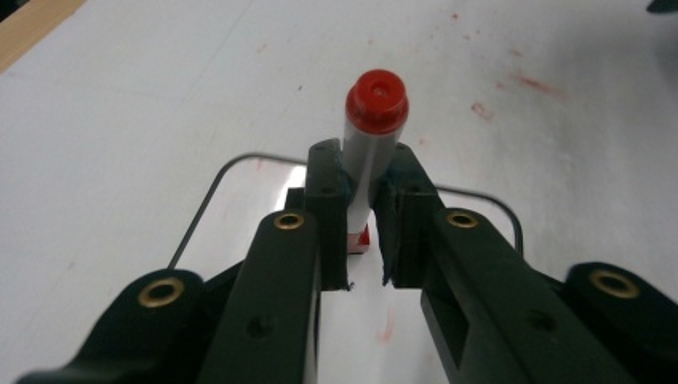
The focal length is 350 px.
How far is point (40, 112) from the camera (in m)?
0.23
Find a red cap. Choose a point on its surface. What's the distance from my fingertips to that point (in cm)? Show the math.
Where the fingertips would meet: at (354, 177), depth ≈ 10.8 cm
Red cap: at (378, 109), depth ≈ 7.2 cm
Ahead = object depth - fingertip depth = 7.2 - 10.8 = -3.6 cm
Right of the fingertips ≈ 0.3 cm
Down from the fingertips ≈ -1.2 cm
Total distance = sqrt(ahead^2 + right^2 + down^2) = sqrt((-3.6)^2 + 0.3^2 + (-1.2)^2) = 3.8 cm
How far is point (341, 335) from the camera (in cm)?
14.5
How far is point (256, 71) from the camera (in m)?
0.25
